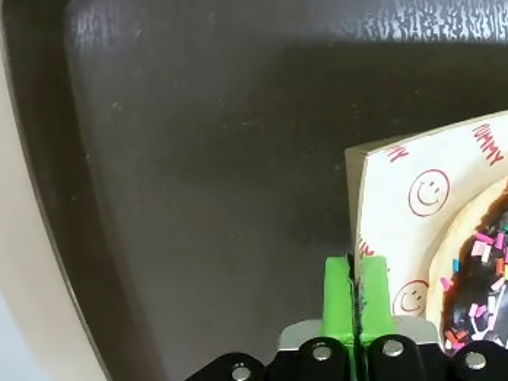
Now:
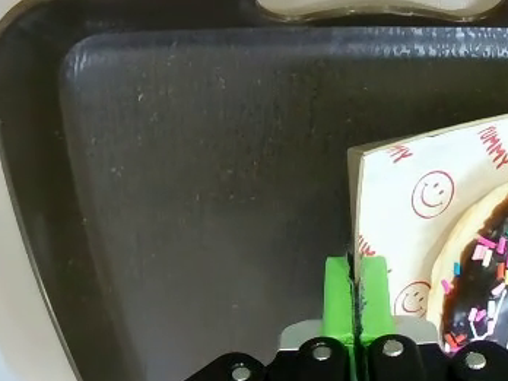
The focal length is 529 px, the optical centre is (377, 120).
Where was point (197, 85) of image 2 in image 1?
[190, 18]
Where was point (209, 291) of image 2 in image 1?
[207, 222]
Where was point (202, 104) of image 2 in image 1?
[195, 36]
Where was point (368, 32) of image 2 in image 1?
out of view
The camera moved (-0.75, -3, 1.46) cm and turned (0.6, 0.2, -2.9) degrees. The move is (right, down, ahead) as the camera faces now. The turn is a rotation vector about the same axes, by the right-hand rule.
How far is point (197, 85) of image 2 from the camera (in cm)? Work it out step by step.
Same point in image 1: (190, 18)
Lens distortion: too large to triangulate
Depth ≈ 19.0 cm
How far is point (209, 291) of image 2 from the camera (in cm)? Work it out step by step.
Same point in image 1: (207, 222)
Lens distortion: too large to triangulate
Depth ≈ 21.9 cm
